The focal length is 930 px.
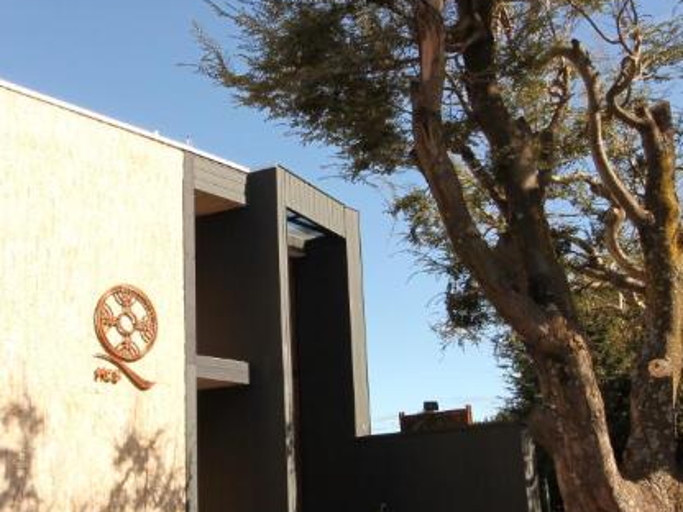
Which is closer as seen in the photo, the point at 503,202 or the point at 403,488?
the point at 503,202

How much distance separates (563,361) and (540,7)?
4.57 meters

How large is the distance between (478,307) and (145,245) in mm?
5244

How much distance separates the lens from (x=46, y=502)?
37.9ft

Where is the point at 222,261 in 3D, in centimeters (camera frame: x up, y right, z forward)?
(-11, -216, 1671)

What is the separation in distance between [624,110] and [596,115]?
47 centimetres

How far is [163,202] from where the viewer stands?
1444cm

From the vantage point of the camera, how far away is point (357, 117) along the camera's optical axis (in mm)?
8980

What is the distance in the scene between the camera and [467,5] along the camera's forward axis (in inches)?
352

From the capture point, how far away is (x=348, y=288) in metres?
18.4

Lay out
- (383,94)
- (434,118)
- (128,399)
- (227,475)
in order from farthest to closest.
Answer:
(227,475), (128,399), (383,94), (434,118)

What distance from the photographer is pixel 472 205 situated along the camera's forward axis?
12185 mm

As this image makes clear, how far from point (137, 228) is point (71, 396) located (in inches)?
113

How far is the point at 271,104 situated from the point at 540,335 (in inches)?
144

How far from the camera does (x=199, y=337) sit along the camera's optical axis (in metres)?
16.7

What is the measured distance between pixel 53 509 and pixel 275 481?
4.54 meters

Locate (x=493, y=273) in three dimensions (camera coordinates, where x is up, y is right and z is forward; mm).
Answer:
(-135, 1107, 6977)

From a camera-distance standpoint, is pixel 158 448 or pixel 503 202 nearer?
pixel 503 202

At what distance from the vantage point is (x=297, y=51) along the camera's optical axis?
8.91 metres

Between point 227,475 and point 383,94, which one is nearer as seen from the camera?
point 383,94

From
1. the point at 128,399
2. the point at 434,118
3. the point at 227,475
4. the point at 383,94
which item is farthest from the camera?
the point at 227,475

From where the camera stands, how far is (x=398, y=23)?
9241 mm

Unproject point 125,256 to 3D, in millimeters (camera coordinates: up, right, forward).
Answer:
(-19, -3186, 13548)
